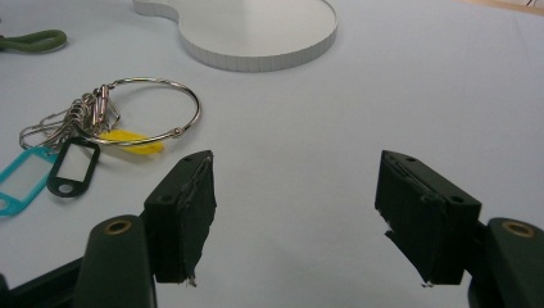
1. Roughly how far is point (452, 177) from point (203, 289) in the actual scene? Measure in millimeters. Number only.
166
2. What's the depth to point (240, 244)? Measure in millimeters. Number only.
154
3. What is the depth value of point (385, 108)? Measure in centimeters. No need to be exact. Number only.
22
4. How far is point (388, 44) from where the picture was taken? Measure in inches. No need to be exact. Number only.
11
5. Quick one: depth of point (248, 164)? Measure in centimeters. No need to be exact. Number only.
19
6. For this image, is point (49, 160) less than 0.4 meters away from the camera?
yes
